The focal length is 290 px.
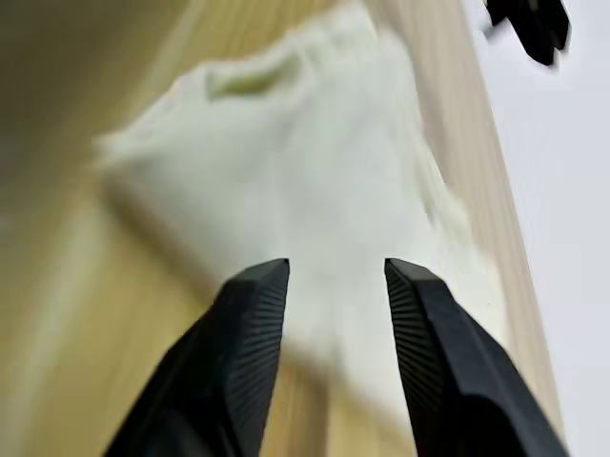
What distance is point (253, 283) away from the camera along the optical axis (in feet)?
0.23

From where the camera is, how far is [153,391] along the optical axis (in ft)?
0.18

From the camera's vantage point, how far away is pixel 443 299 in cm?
6.7

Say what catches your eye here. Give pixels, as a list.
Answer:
- folded shirt (305, 190)

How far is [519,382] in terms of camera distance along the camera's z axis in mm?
57

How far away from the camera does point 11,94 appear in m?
0.12

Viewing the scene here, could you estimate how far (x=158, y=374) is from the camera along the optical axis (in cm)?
5.7

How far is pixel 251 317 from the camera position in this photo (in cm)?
6.4

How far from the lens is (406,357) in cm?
7.3
